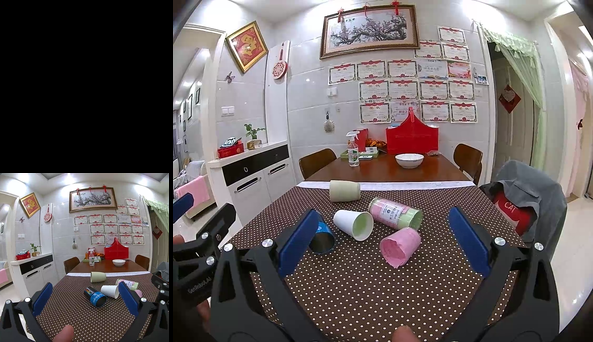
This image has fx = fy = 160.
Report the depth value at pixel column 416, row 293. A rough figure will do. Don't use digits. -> Twenty-one centimetres
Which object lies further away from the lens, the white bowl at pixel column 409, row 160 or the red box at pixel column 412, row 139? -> The red box
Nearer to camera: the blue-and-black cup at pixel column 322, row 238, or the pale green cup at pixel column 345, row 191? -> The blue-and-black cup
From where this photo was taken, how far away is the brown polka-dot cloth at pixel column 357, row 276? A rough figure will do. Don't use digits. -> Twenty-six centimetres
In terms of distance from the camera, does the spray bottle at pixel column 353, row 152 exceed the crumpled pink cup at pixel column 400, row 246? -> Yep
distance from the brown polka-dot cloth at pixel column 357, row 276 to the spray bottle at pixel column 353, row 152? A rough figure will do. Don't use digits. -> Eighty centimetres
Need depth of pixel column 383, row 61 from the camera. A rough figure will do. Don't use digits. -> One hundred twenty-eight centimetres
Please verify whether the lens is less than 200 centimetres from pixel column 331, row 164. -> Yep
